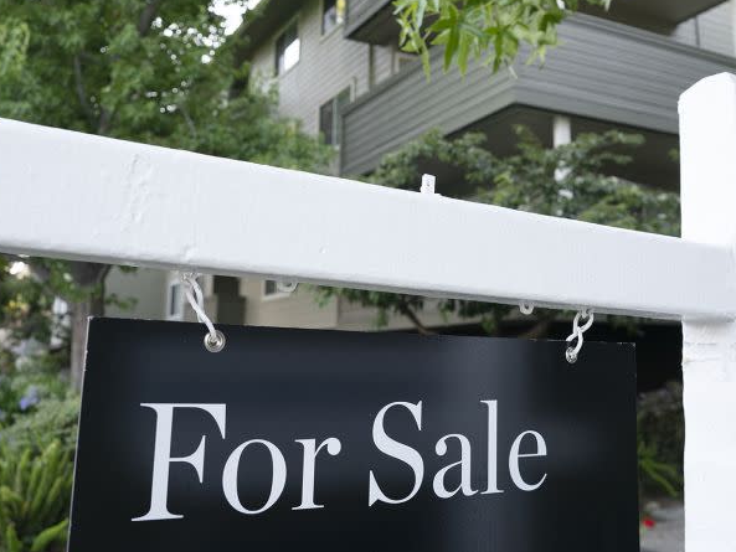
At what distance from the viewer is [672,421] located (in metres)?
7.55

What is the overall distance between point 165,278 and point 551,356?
18202mm

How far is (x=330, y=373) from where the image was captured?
0.95m

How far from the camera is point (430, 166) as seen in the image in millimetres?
10004

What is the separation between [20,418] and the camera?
19.7 ft

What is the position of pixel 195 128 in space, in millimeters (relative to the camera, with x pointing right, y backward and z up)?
(-1848, -7941, 1595)

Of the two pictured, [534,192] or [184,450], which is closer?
[184,450]

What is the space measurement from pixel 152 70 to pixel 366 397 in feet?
22.7

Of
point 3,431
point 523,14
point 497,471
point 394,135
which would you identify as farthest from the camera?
point 394,135

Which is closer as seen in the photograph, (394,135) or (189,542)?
(189,542)

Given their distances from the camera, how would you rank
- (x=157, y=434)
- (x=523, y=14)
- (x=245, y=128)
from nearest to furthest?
(x=157, y=434), (x=523, y=14), (x=245, y=128)

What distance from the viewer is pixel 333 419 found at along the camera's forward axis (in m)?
0.95

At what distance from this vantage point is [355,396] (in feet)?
3.17

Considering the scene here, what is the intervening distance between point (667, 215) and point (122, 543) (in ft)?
22.0

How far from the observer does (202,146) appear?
7.77m

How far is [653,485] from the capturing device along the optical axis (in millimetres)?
6896

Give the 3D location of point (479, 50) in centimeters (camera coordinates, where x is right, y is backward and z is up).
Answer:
(48, -304, 96)

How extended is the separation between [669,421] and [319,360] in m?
7.48

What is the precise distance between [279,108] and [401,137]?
20.7ft

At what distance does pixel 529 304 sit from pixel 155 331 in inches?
21.5

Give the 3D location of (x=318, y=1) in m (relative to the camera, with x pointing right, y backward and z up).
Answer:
(-0.99, -14.64, 5.54)

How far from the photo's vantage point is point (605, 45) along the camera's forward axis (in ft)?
28.8

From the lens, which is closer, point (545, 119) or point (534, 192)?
point (534, 192)
